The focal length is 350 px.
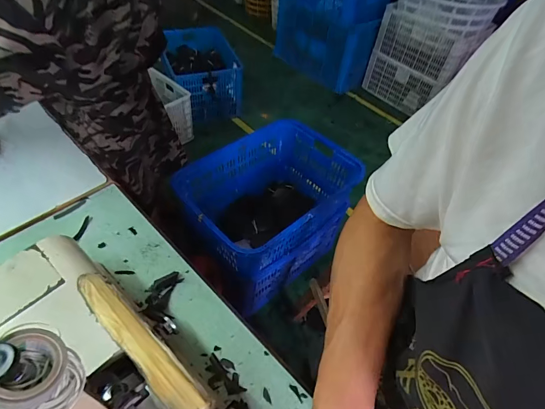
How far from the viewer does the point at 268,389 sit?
0.535 metres

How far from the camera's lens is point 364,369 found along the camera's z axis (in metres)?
0.337

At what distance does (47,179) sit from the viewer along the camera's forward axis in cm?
76.3

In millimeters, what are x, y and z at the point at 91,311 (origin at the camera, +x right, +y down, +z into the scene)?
(-235, 138, 449)

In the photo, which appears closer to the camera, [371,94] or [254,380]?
[254,380]

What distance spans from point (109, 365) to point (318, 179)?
3.931 ft

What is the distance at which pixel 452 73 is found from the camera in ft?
5.861

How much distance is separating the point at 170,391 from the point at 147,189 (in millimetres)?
846

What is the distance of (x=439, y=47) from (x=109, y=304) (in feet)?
6.003

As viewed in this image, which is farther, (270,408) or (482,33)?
(482,33)

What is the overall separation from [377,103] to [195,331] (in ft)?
6.738

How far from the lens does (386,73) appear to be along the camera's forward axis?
2.029 meters

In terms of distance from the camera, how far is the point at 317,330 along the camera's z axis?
1321 millimetres

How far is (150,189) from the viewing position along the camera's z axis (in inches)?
45.70

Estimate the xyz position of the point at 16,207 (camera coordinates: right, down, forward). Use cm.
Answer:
(-52.7, 0.7, 71.0)

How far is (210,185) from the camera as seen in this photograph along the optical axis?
1.370 m

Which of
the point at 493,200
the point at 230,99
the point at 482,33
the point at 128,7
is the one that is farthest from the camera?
the point at 230,99

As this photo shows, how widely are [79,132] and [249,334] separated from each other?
0.646 m

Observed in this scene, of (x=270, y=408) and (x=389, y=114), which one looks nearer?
(x=270, y=408)

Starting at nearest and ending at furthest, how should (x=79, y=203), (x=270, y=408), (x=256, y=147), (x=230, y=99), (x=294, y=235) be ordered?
(x=270, y=408) < (x=79, y=203) < (x=294, y=235) < (x=256, y=147) < (x=230, y=99)

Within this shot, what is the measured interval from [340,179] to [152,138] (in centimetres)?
68.8

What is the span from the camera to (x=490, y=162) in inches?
9.09

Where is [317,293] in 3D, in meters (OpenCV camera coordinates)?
(0.157, 0.307, 1.210)
